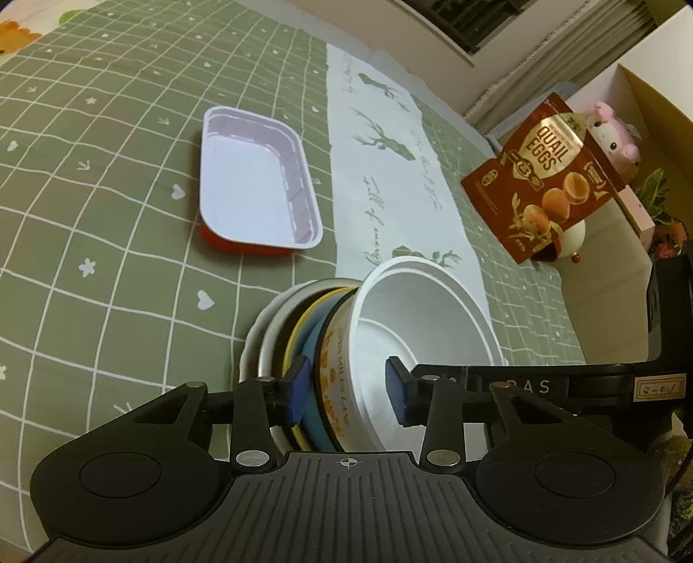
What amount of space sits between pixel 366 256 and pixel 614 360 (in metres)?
0.81

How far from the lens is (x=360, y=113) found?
568 mm

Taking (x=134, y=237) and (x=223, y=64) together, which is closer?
(x=134, y=237)

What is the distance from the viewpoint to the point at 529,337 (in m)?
0.55

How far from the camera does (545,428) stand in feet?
0.21

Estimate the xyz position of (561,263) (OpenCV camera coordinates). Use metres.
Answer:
(0.687, -0.072, 0.873)

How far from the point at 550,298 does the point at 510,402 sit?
82.2 centimetres

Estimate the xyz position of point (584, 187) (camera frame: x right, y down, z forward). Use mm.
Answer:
(545, -226, 571)

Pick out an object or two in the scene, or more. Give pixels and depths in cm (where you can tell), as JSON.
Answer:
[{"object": "satin-white rectangular tray", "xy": [255, 182], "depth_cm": 31.5}, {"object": "pink toy", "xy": [615, 130]}, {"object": "shiny printed snack pouch", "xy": [546, 173], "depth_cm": 59.9}, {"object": "matt green checked cloth", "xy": [108, 217], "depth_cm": 20.1}]

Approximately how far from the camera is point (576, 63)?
4.452 ft

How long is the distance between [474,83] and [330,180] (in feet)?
6.76

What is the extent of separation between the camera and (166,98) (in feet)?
0.96

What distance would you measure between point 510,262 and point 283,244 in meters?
0.59

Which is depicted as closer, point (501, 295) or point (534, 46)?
point (501, 295)

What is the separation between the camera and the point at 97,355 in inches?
6.27

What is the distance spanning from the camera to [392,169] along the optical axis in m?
0.52

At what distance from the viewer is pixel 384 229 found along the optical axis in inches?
16.48
